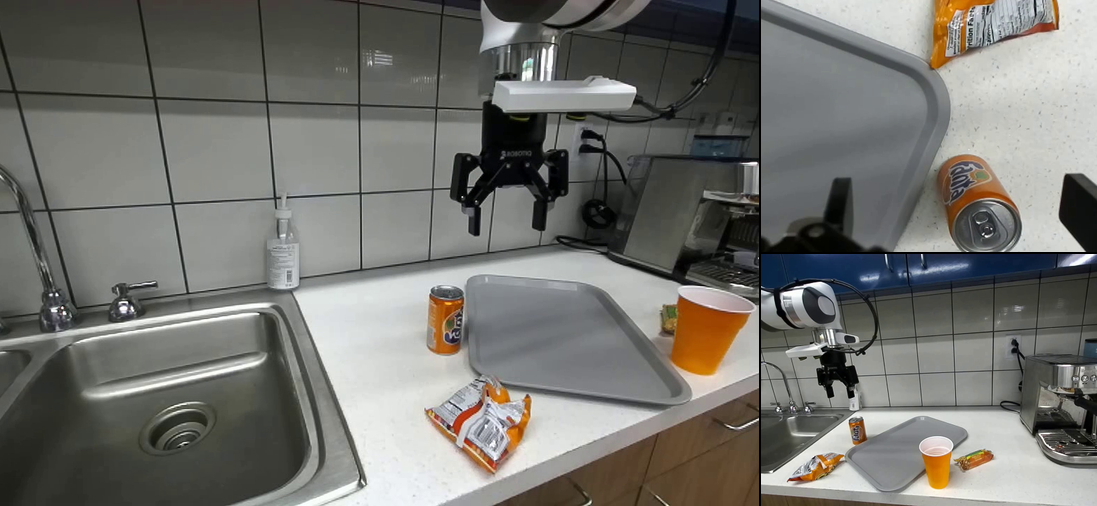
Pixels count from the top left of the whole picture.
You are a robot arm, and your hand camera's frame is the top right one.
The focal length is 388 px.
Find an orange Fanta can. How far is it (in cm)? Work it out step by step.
Location: (974, 190)
Edge pixels: (946, 214), (1010, 197)
Apparent size = sqrt((1010 - 946)^2 + (214 - 197)^2) = 66 px
Actual size ≈ 5.0 cm
Distance from the camera = focal length * actual size / apparent size = 388 * 5.0 / 66 = 29.4 cm
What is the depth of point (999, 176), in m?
0.398
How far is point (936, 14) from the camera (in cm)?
33.1
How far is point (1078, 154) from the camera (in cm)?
38.9
